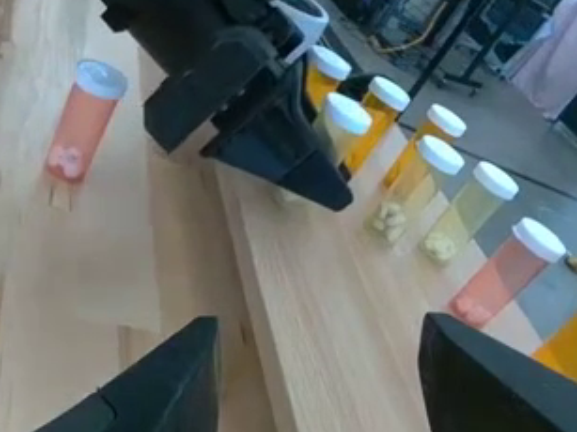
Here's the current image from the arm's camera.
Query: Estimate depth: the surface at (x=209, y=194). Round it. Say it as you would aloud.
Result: Thirty-nine centimetres.
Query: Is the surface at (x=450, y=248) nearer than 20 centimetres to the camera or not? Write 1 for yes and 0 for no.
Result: 0
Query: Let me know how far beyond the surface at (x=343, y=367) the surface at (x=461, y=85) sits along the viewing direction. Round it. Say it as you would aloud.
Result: Four hundred twenty-four centimetres.
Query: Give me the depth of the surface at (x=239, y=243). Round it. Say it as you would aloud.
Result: Twenty-nine centimetres.
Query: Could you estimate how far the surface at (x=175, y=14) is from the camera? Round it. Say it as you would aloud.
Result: Twenty-seven centimetres.
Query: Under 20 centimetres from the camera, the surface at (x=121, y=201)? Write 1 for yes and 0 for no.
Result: 0
